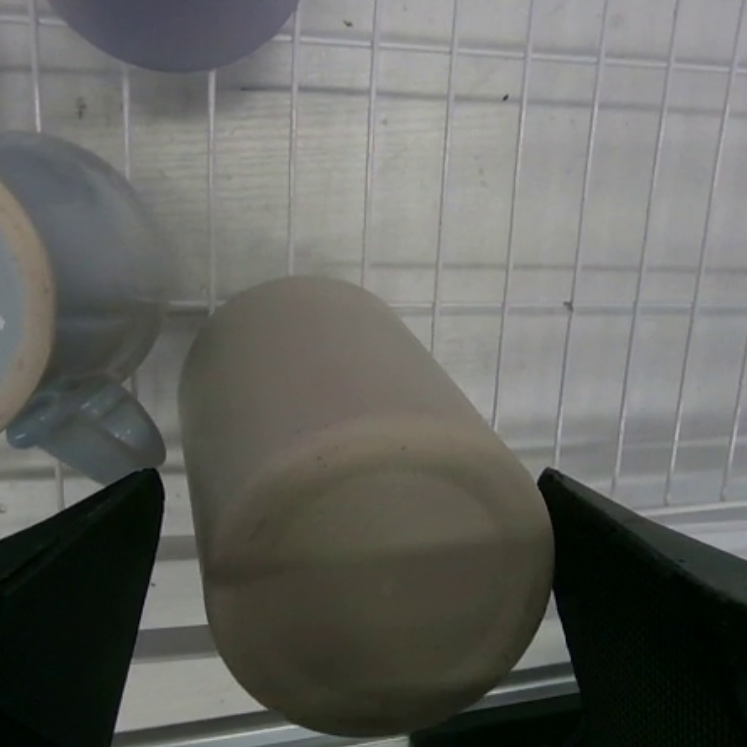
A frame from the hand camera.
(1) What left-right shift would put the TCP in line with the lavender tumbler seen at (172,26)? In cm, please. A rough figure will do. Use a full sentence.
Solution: The TCP must translate sideways to align with the lavender tumbler seen at (172,26), by 4 cm to the left.
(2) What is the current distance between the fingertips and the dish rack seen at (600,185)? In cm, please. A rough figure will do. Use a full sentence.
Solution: The dish rack seen at (600,185) sits 20 cm from the gripper's fingertips.
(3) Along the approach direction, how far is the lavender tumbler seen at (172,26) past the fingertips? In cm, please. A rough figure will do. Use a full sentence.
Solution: Only counting the approach direction, the lavender tumbler seen at (172,26) is forward of the fingertip plane by 10 cm.
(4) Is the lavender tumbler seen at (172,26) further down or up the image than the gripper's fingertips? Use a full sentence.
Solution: The lavender tumbler seen at (172,26) is further up in the image.
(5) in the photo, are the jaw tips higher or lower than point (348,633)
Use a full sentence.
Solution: In the photo, the jaw tips appear higher than point (348,633).
